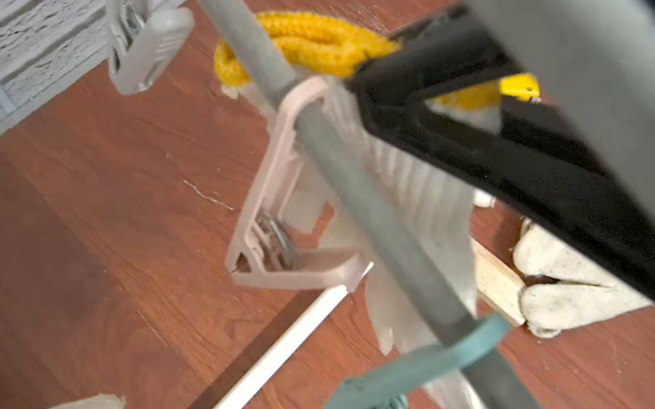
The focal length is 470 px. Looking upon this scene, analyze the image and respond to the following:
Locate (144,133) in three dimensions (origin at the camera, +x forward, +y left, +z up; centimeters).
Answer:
(42.9, 17.1, 6.2)

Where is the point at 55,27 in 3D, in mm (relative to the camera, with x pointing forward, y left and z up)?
(434, 262, 159)

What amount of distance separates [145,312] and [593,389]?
13.44 inches

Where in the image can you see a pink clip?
(272,219)

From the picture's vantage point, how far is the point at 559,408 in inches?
14.21

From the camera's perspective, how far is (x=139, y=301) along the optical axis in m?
0.37

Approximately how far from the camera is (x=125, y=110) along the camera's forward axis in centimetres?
43.7

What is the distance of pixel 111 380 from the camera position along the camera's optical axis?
349 mm

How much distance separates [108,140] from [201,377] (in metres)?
0.22

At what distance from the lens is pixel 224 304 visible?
14.75 inches

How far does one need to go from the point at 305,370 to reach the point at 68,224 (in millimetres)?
228

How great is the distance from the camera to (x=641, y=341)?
383mm

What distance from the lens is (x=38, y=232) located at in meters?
0.39

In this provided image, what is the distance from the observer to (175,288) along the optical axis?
14.84 inches
